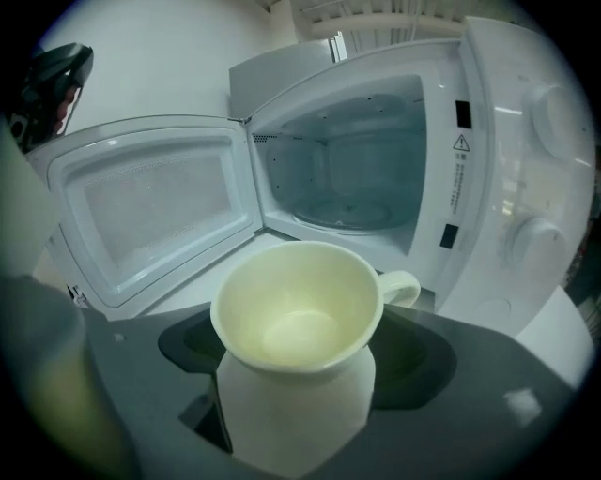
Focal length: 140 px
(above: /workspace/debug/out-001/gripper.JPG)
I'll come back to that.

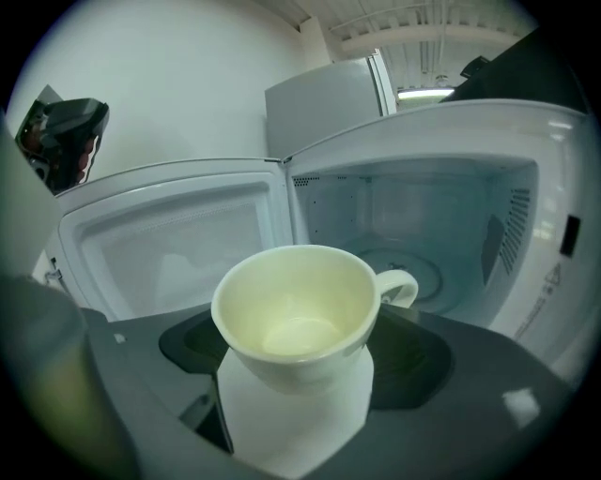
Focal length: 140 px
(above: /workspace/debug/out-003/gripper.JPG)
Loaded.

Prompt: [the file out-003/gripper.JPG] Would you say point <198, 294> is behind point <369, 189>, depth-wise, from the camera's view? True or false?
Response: False

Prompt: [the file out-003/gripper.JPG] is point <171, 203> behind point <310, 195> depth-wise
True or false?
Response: False

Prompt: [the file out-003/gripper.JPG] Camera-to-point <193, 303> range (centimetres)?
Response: The camera sees point <193, 303> at a depth of 16.9 centimeters.

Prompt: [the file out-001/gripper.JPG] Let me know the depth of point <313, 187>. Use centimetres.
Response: Point <313, 187> lies at roughly 42.3 centimeters from the camera.

